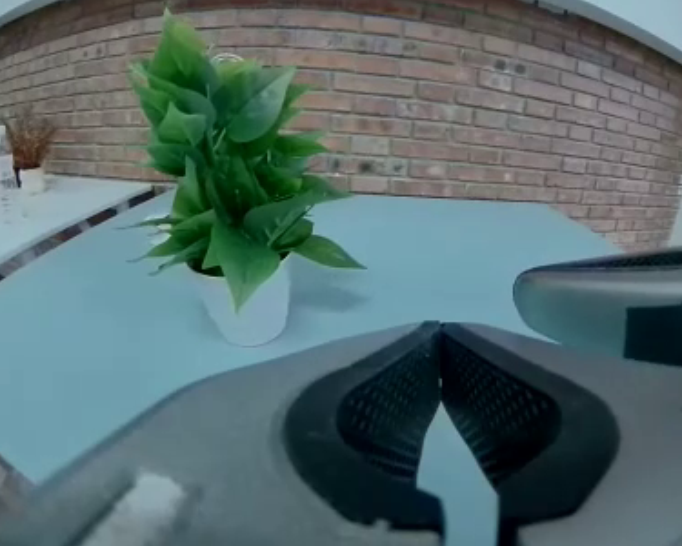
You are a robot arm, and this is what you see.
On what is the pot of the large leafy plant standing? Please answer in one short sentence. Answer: The pot is standing on a light blue table.
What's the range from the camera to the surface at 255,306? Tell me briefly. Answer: The depth is 28 cm.
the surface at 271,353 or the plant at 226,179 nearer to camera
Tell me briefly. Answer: The nearer one is the plant at 226,179.
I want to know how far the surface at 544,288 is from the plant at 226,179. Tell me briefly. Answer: They're about 25 cm apart.
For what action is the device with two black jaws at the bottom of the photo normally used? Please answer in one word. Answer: Gripping
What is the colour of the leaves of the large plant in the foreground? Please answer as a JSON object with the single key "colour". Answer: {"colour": "green"}
